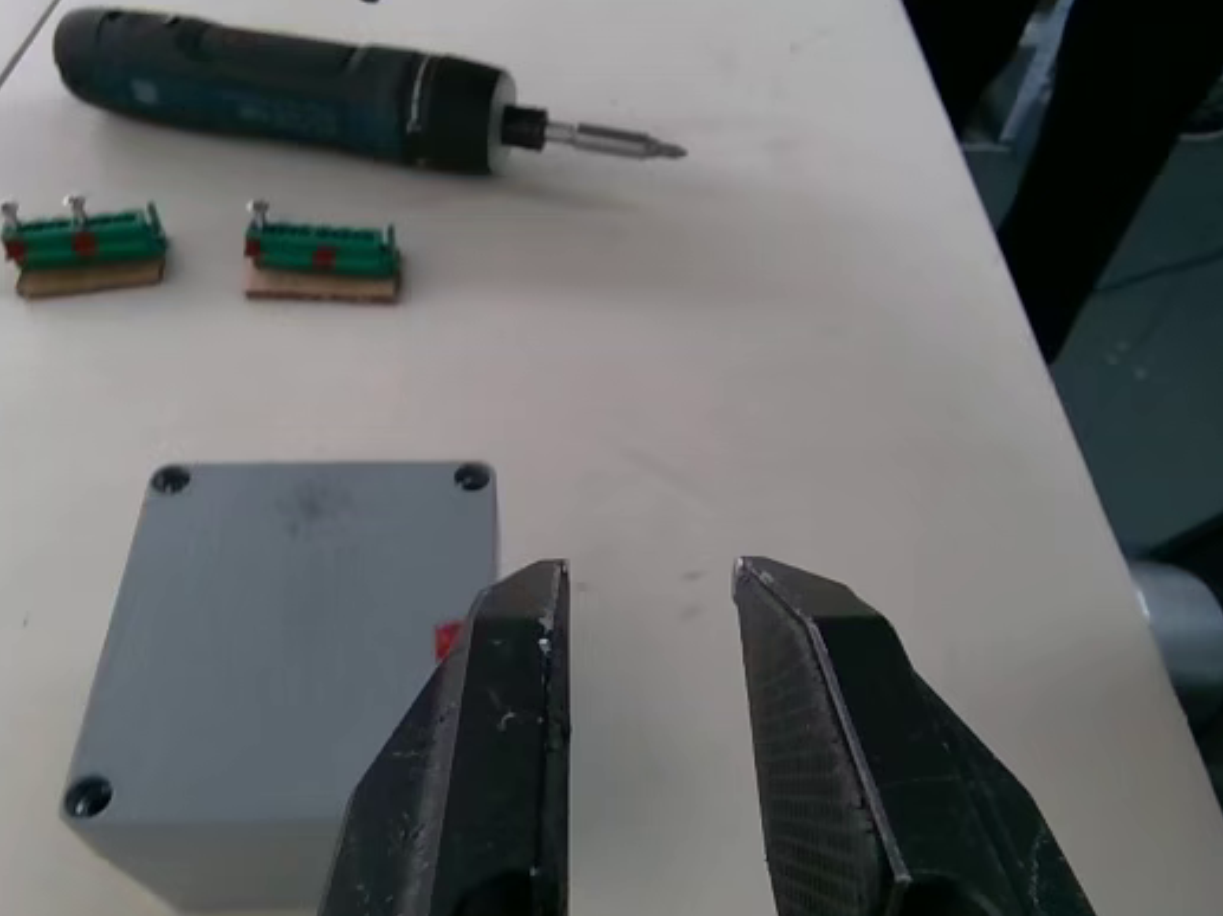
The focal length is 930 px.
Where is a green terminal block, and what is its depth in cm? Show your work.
Position in the image: (296, 261)
Edges: (244, 249), (397, 255)
Size in pixels = √((397 − 244)² + (255 − 249)²) = 153 px
Real size ≈ 4.8 cm
Depth = focal length × real size ÷ size in pixels = 930 × 4.8 ÷ 153 = 29.2 cm
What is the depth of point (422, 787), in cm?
6.5
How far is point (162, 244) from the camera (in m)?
0.303
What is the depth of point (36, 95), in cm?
35.6
